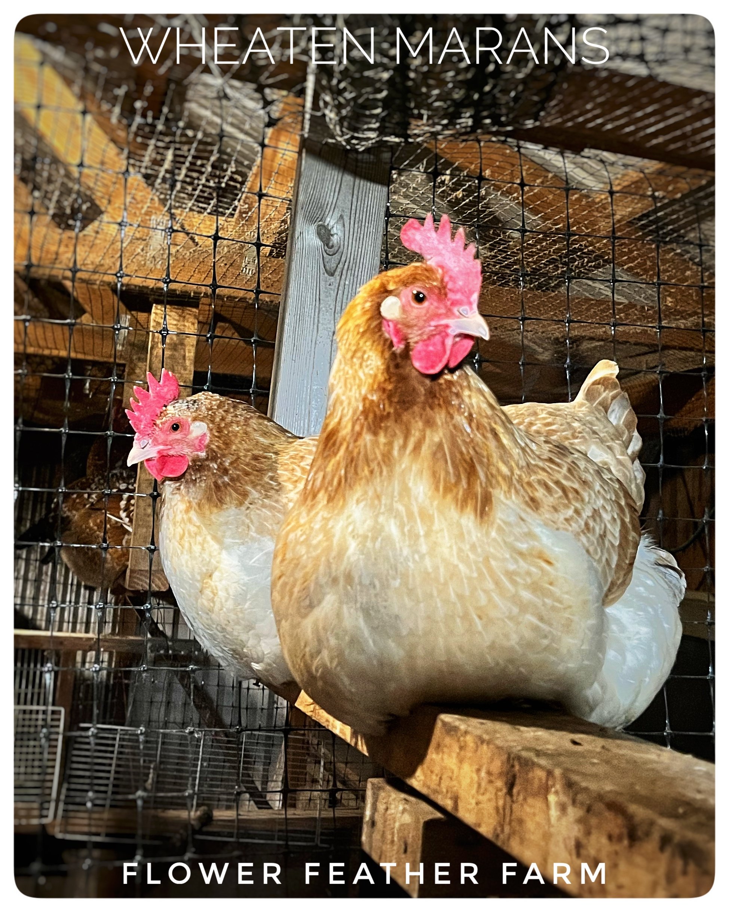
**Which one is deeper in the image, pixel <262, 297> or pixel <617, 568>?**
pixel <262, 297>

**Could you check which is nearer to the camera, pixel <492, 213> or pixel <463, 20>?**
pixel <463, 20>

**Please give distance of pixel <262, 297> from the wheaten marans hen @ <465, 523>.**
422 mm

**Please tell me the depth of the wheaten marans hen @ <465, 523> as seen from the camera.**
741 mm

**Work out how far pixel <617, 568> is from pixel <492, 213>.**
373 mm

